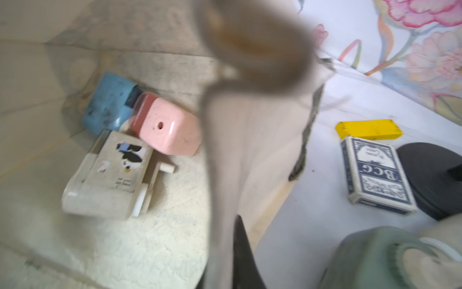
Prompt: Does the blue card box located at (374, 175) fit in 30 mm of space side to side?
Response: no

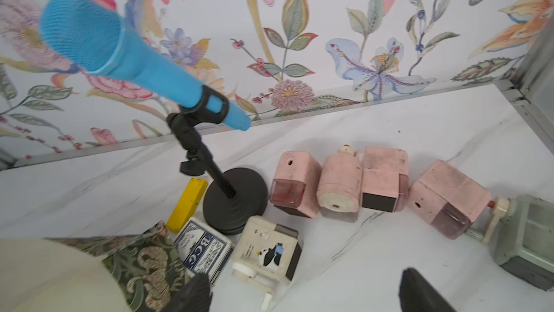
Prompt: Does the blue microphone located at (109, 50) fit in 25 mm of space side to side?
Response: no

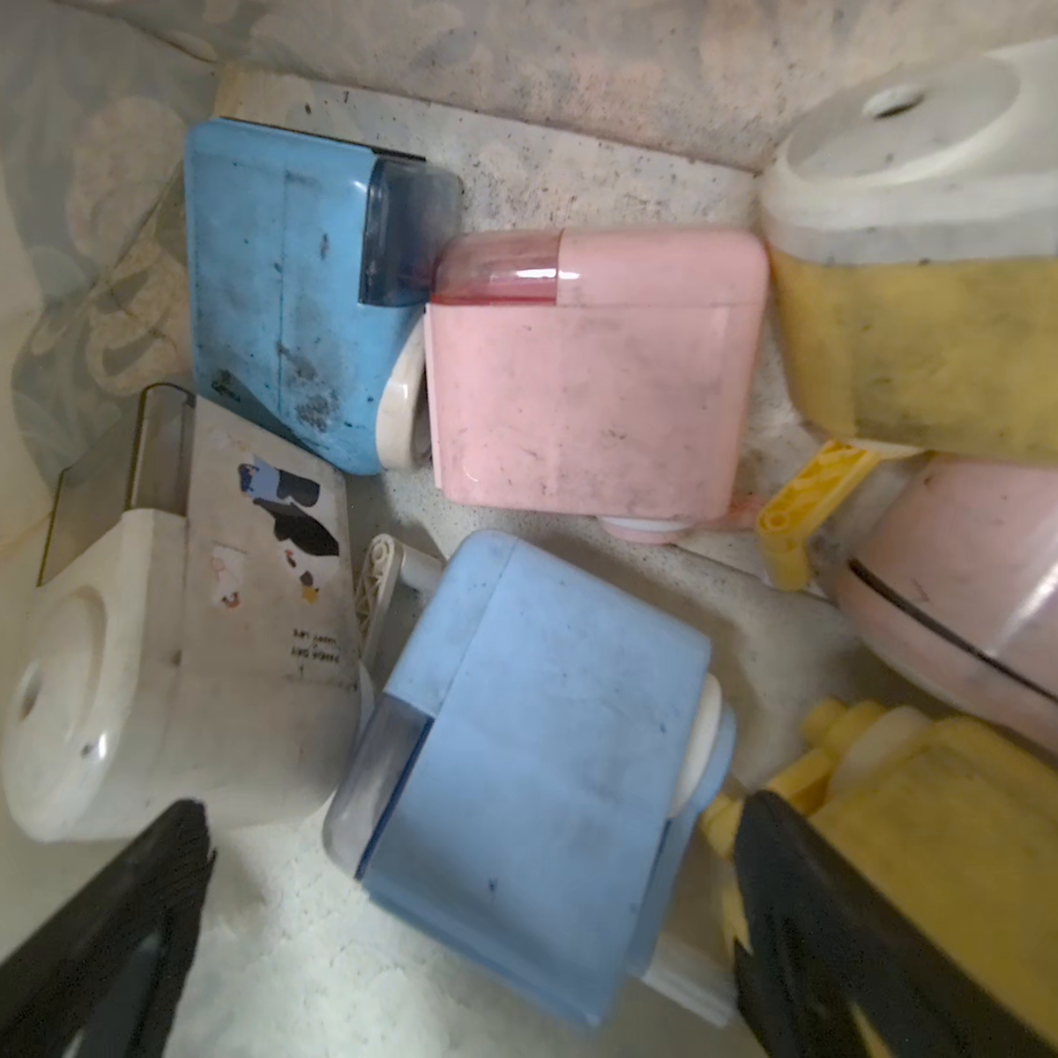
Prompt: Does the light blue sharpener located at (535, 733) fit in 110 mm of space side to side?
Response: yes

